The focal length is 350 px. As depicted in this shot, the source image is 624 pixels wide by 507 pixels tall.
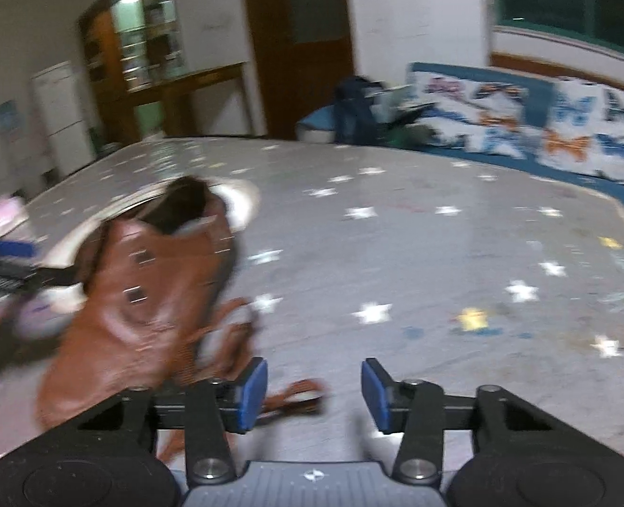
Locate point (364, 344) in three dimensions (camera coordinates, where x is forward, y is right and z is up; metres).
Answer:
(0.235, 0.036, -0.062)

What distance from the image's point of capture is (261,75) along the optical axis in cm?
241.5

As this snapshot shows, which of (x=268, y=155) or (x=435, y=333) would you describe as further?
(x=268, y=155)

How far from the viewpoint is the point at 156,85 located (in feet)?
6.433

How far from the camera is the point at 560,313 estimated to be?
0.227 metres

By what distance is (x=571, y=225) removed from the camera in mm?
328

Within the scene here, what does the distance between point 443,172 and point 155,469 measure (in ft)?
1.629

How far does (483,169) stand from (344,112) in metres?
0.989

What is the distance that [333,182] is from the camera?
469mm

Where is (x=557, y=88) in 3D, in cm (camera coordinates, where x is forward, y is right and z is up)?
(122.9, 115.1, 81.0)

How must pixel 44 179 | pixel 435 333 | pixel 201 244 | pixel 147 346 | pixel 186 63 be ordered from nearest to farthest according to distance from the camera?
pixel 147 346
pixel 435 333
pixel 201 244
pixel 186 63
pixel 44 179

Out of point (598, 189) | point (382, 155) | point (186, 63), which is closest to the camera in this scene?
point (382, 155)

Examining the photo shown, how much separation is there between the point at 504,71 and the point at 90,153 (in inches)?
176.84

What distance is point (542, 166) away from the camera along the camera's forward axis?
130.2 centimetres

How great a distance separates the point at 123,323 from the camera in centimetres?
20.5

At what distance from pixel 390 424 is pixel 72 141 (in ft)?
15.650

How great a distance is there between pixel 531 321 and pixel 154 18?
12.919 ft

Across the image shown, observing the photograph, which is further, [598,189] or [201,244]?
[598,189]

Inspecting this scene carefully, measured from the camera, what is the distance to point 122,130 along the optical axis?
391.8 cm

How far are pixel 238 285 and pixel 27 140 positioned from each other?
4851mm

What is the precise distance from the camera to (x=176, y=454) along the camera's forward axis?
172 mm

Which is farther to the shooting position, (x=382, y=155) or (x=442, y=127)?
(x=442, y=127)

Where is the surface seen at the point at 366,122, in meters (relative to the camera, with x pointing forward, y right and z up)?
(1.263, 0.206, 0.501)
